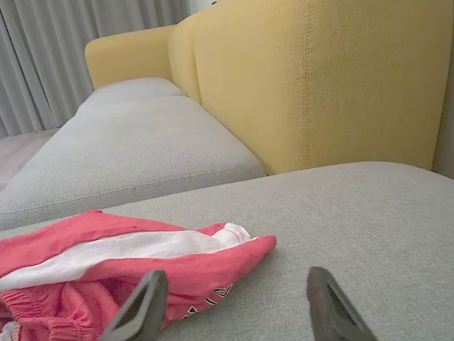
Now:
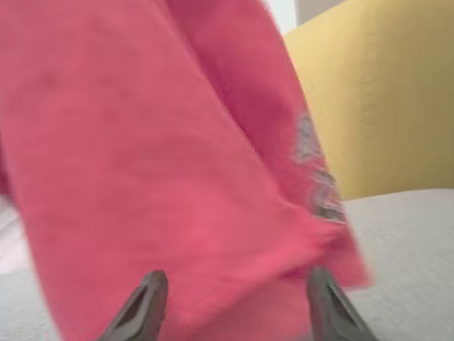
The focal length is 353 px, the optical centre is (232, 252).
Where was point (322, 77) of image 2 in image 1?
[265, 40]
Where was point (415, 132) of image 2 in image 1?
[356, 103]
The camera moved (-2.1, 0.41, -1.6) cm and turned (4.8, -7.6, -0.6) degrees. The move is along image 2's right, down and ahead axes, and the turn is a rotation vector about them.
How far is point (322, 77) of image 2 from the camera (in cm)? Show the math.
Match in image 1: (265, 40)
Lens distortion: small
Without the rotation = (265, 40) rotated by (-4.8, 7.6, 0.6) degrees = (313, 75)
Shift in x = 313 - 322 = -9 px, too small to triangulate
Estimated depth ≈ 69.9 cm
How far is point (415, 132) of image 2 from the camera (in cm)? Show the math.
Match in image 1: (356, 103)
Lens distortion: small
Without the rotation = (356, 103) rotated by (-4.8, 7.6, 0.6) degrees = (408, 131)
Shift in x = 408 - 415 = -7 px, too small to triangulate
Estimated depth ≈ 61.1 cm
